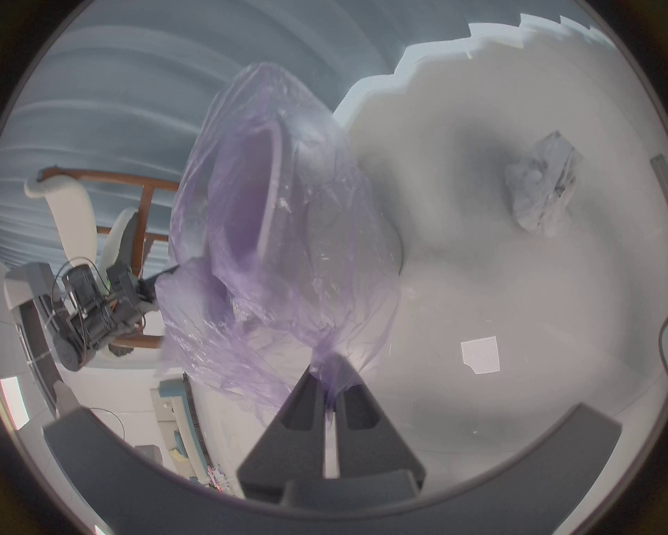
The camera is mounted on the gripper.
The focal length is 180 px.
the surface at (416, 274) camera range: 25.8 cm
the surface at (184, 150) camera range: 39.5 cm
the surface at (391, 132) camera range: 30.6 cm
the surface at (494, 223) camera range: 18.9 cm
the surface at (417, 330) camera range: 24.6 cm
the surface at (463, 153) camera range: 21.6 cm
